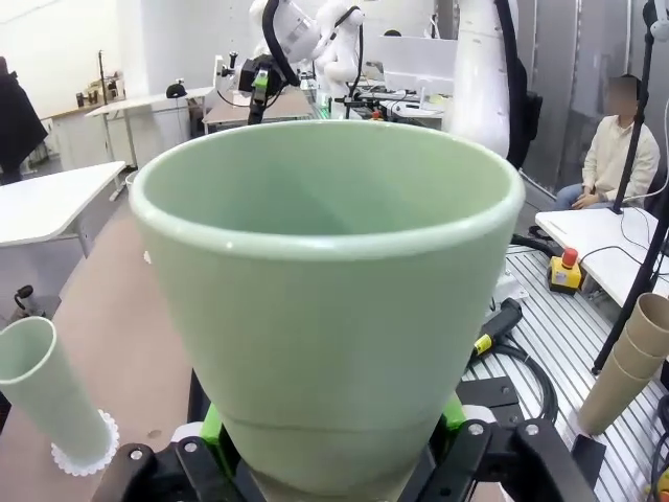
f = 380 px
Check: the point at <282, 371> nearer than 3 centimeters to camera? nope
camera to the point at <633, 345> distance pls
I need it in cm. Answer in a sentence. Along the camera's viewing axis, the point at <633, 345> is 38.0 centimeters out.
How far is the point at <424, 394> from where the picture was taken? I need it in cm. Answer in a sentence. Relative to the camera, the point at <424, 394> sits at a depth of 7.3 centimeters.
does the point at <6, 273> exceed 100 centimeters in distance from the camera yep
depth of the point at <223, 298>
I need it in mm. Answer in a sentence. Relative to the camera, the point at <223, 298> sits at a depth of 57 millimeters.
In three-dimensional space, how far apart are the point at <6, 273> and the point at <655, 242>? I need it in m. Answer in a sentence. In the real scene, the point at <6, 273> and the point at <655, 242> are separated by 3.145 meters, point to point.
